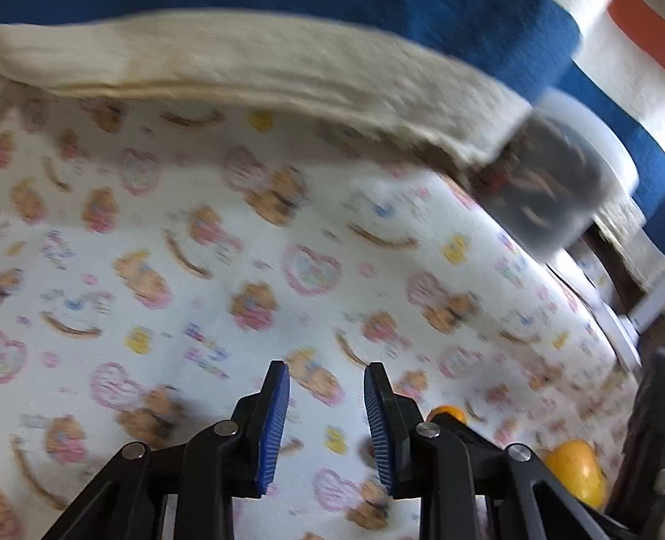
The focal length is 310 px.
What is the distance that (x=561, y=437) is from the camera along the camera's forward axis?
257mm

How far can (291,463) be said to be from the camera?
0.473ft

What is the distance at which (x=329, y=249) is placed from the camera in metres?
0.18

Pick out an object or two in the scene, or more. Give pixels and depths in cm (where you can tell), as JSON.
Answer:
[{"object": "folded blue-and-cream striped blanket", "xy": [275, 28], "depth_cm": 9.6}, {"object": "small orange fruit", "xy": [449, 410]}, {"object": "mango", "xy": [574, 473]}, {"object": "translucent plastic tub", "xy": [553, 195], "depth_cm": 16.4}]

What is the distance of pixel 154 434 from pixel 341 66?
0.18 meters

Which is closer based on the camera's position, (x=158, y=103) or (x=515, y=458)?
(x=515, y=458)

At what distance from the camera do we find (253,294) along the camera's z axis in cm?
19.5

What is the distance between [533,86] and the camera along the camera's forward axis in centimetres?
11.8

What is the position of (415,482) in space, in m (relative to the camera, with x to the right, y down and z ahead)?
(0.021, 0.052, 0.062)

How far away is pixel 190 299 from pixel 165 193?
71mm

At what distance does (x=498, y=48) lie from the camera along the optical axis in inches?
3.94

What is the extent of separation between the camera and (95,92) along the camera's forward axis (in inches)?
3.61

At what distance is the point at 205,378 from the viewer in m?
0.16

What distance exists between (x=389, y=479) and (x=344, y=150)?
147 mm

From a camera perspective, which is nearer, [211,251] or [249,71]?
[249,71]

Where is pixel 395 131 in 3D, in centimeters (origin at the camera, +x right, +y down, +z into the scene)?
(2.8, -6.3, 12.8)

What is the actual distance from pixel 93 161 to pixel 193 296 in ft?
0.40

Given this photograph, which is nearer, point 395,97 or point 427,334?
point 395,97
